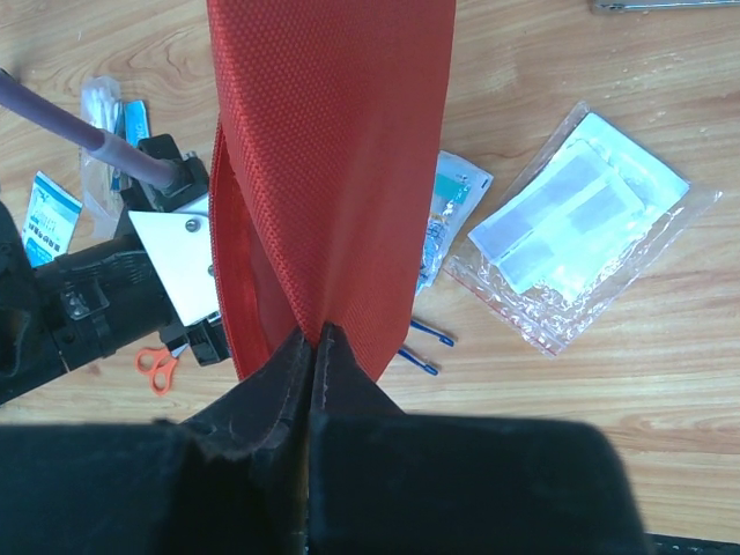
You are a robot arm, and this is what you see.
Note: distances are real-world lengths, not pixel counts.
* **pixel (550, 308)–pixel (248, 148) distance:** 10.2 in
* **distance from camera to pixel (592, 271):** 11.8 in
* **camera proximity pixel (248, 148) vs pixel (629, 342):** pixel (248, 148)
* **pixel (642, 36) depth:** 10.8 in
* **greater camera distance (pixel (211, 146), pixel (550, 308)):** pixel (211, 146)
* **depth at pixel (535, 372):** 13.0 in
